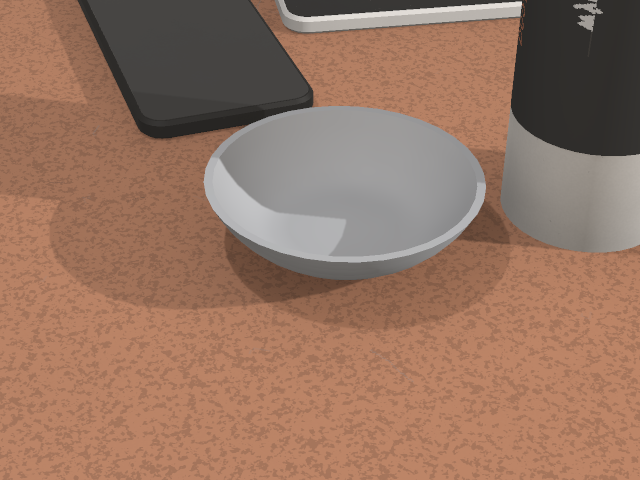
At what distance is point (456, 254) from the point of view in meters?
0.47

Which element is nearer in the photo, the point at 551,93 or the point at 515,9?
the point at 551,93

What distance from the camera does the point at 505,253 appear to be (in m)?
0.48

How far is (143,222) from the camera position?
488 mm

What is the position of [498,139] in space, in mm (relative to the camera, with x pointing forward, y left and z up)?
(537, -70, 40)

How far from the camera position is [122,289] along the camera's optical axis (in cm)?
45.7

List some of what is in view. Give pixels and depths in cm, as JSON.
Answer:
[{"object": "bowl", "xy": [344, 190], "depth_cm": 49.9}]

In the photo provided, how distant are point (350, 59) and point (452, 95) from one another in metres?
0.05

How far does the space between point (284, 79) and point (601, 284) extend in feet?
0.54

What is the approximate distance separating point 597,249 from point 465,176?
0.173 ft

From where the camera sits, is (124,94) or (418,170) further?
(124,94)

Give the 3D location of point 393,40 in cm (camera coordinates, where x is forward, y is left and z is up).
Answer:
(60.3, -3.2, 8.8)

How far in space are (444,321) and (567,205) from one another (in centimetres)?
6.3

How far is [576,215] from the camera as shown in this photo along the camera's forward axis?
1.540 feet

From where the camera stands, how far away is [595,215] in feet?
1.53

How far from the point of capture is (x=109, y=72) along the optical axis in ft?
1.89

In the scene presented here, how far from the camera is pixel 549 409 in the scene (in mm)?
412

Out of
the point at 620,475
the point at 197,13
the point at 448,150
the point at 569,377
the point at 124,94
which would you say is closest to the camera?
the point at 620,475
